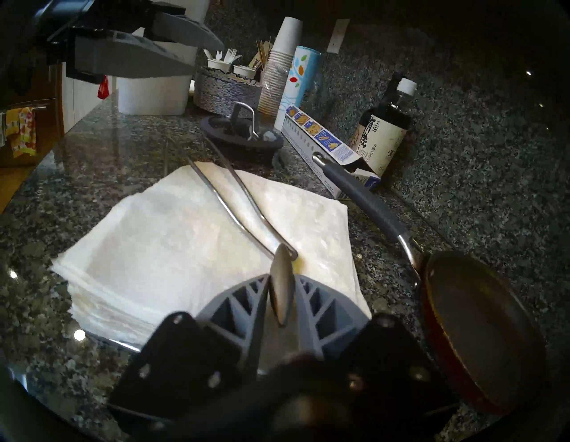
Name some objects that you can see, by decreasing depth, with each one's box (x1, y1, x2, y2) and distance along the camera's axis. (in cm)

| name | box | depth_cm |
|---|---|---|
| white plastic fork | [223, 48, 237, 63] | 84.9 |
| white plastic container | [233, 65, 257, 79] | 77.1 |
| white plastic container | [208, 59, 231, 73] | 75.2 |
| paper cup stack | [257, 17, 302, 116] | 63.1 |
| gray woven basket | [193, 67, 261, 115] | 48.7 |
| white plastic container | [117, 0, 209, 115] | 41.7 |
| black pot lid | [200, 102, 284, 150] | 40.2 |
| dark sauce bottle | [351, 72, 416, 176] | 35.4 |
| white paper towel stack | [52, 163, 370, 345] | 12.2 |

